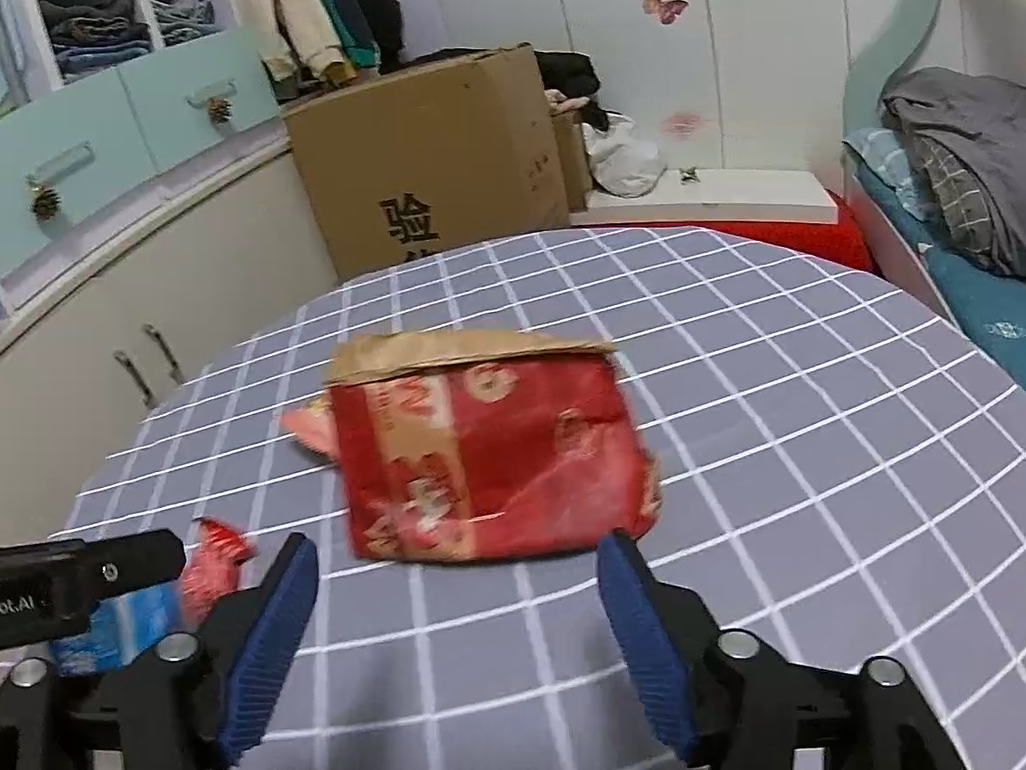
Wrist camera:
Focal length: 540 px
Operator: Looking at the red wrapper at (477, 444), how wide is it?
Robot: About 10.9 cm.
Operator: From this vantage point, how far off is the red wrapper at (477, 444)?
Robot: About 18.8 cm.
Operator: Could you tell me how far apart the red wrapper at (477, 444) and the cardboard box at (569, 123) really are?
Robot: About 119.2 cm.
